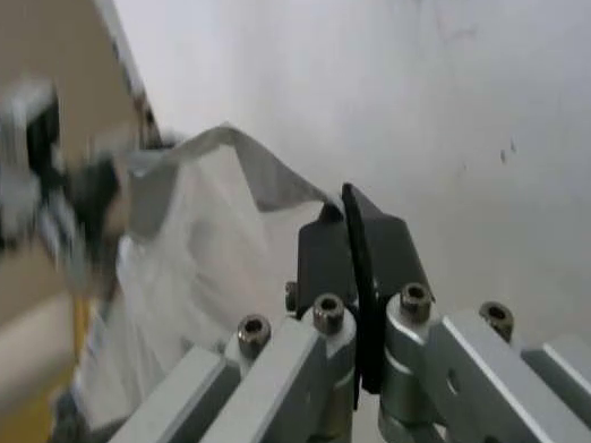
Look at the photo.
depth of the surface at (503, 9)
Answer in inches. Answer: About 10.3 inches
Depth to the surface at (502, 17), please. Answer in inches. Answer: About 10.4 inches
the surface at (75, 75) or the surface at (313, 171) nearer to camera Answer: The surface at (313, 171)
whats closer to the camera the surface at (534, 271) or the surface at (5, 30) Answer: The surface at (534, 271)
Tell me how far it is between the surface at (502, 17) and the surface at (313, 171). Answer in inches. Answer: About 11.1 inches
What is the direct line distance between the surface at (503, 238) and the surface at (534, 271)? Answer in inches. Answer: About 1.3 inches
